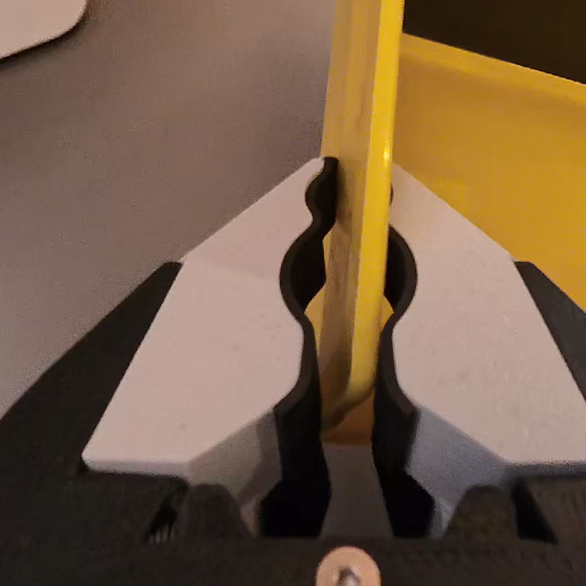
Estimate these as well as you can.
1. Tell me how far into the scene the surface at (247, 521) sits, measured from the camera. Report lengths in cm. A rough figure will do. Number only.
9
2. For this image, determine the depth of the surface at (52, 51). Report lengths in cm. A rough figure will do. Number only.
22
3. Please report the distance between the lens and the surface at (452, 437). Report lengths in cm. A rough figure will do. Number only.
7
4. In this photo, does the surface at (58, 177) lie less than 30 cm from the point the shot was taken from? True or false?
true
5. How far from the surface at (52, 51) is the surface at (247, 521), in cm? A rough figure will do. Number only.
21
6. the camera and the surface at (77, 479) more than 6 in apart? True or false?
false
